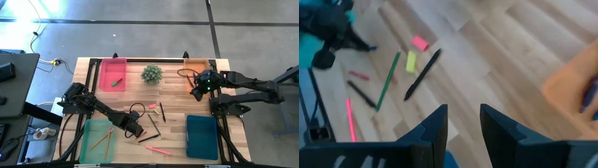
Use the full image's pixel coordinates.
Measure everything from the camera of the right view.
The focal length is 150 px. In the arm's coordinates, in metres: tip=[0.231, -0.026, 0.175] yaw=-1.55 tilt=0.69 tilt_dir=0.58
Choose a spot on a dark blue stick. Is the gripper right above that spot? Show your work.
Dark blue stick: pixel (588, 95)
Going straight down, the gripper lands at: (498, 114)
Error right in the picture ~ 0.135 m
Error up in the picture ~ 0.026 m
Picture right, in the arm's axes = (cos(yaw), sin(yaw)) = (cos(-1.55), sin(-1.55)) = (0.021, -1.000)
Picture up, in the arm's axes = (-sin(yaw), cos(yaw)) = (1.000, 0.021)
Move = error right * picture right + error up * picture up = 0.135 * (0.021, -1.000) + 0.026 * (1.000, 0.021) = (0.029, -0.134) m
New position = tip + move = (0.231, -0.026) + (0.029, -0.134) = (0.260, -0.160) m
Distance to move = sqrt(0.029**2 + (-0.134)**2) = 0.137 m
Lined up (within 0.02 m)? 0.137 >= 0.02, so no
